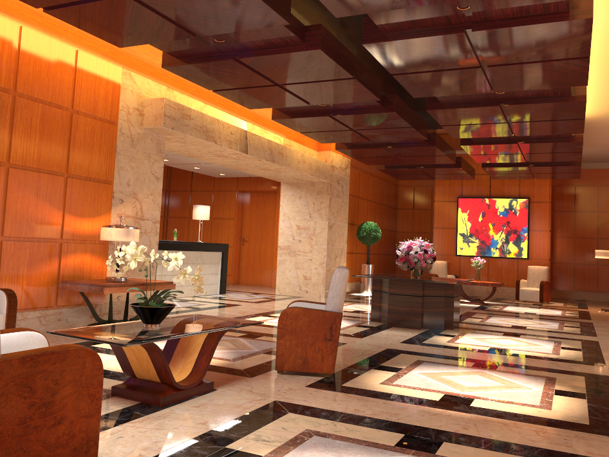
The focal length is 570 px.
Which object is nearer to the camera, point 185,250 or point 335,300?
point 335,300

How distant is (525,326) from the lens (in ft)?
31.7

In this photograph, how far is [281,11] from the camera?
529 centimetres

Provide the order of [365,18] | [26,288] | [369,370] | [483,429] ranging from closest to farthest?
[483,429], [369,370], [365,18], [26,288]

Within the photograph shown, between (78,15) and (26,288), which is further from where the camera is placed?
(26,288)

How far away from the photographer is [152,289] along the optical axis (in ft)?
23.3

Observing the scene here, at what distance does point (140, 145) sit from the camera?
8.13m

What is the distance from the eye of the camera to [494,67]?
21.2ft

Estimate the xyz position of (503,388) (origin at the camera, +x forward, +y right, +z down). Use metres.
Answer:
(4.99, 1.72, 1.38)

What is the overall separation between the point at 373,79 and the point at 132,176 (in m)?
3.62

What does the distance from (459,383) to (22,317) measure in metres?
4.78

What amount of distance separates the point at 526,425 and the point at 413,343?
3324 mm

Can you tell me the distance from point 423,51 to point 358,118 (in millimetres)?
3208

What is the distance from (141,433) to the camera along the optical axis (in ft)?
11.0

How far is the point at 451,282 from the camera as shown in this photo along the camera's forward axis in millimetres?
8267

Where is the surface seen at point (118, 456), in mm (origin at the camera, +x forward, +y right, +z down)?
(2987, -960, 1174)

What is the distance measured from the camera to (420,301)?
858cm

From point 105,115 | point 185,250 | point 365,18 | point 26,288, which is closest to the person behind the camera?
point 365,18

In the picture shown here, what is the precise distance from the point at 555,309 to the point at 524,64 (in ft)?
28.1

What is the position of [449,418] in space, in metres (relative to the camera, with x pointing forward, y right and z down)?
(3.98, 1.00, 1.31)

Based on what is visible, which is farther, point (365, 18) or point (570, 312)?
point (570, 312)

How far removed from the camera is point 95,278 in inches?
291

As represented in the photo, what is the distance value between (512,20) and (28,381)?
4.94 meters
